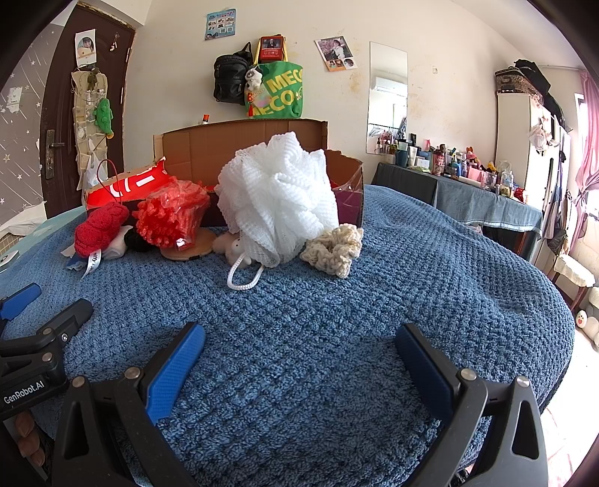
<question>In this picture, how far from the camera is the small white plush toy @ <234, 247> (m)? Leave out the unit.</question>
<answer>0.164</answer>
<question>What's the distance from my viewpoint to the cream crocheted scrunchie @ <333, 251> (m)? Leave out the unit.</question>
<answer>0.155</answer>
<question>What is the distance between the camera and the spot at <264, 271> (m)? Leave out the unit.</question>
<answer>0.160</answer>
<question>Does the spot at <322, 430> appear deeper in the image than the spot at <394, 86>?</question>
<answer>No</answer>
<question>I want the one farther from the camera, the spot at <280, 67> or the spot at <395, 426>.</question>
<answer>spot at <280, 67></answer>
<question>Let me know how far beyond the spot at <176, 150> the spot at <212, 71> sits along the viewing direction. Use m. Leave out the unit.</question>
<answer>0.611</answer>
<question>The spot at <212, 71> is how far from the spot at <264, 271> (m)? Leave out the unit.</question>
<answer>1.573</answer>
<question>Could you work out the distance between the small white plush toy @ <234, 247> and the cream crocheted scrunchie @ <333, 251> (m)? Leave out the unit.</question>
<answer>0.072</answer>
